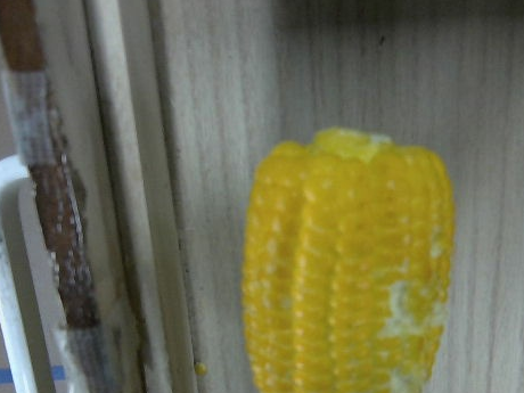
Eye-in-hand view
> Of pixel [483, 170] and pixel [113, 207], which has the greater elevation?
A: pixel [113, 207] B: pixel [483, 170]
A: pixel [113, 207]
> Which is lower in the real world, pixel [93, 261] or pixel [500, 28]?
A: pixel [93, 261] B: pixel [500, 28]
B: pixel [500, 28]
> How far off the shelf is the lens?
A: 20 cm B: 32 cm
A: 20 cm
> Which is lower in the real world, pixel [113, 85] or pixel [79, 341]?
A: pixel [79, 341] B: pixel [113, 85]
B: pixel [113, 85]
